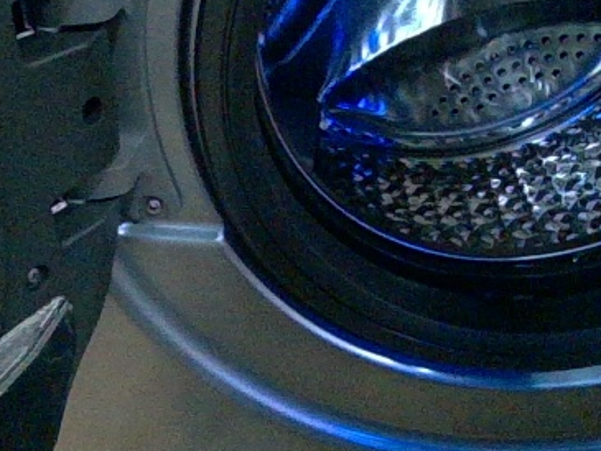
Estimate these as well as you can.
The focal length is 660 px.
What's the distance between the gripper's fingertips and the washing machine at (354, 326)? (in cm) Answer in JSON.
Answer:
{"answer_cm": 30.2}
